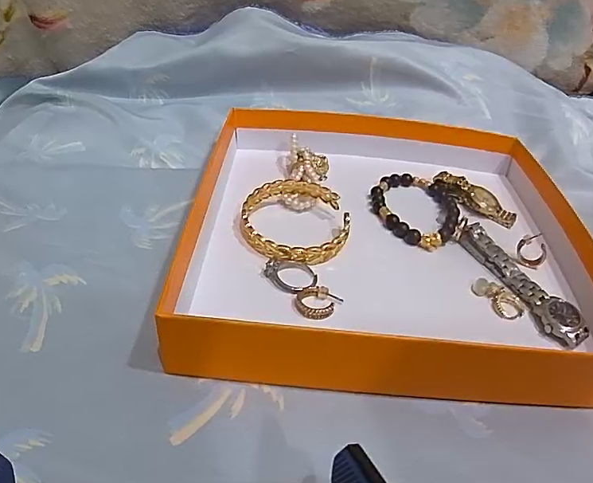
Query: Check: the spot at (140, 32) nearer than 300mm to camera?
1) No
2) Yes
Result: 1)
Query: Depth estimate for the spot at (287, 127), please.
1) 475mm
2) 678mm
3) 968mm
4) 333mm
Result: 4)
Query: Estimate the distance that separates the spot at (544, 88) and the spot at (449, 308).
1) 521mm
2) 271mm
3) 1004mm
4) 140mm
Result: 2)
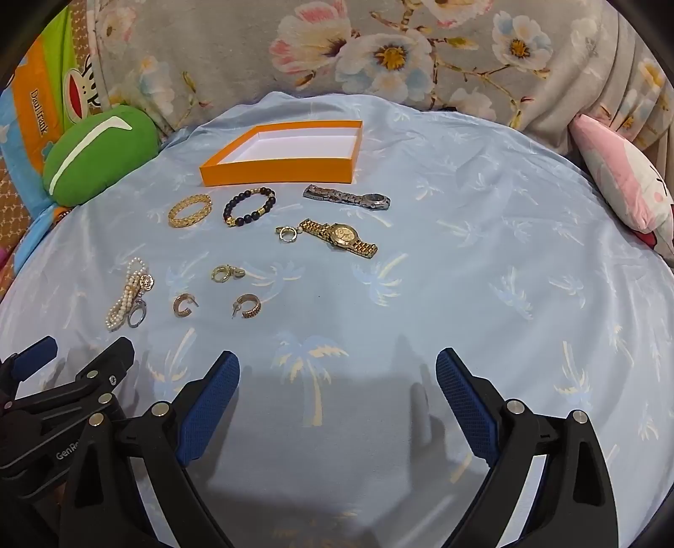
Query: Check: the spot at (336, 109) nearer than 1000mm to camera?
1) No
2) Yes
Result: 2)
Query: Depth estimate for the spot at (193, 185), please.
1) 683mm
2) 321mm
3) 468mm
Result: 2)
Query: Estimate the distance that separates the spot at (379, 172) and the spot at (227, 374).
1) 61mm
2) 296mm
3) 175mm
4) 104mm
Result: 2)
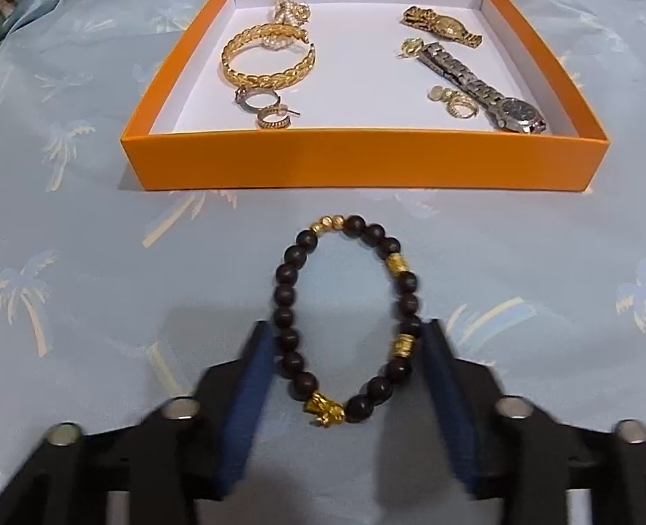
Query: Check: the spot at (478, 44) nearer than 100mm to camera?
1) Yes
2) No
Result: 2)
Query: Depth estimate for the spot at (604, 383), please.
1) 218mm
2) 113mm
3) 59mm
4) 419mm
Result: 2)
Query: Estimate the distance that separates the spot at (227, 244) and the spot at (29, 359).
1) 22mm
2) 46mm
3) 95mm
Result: 3)
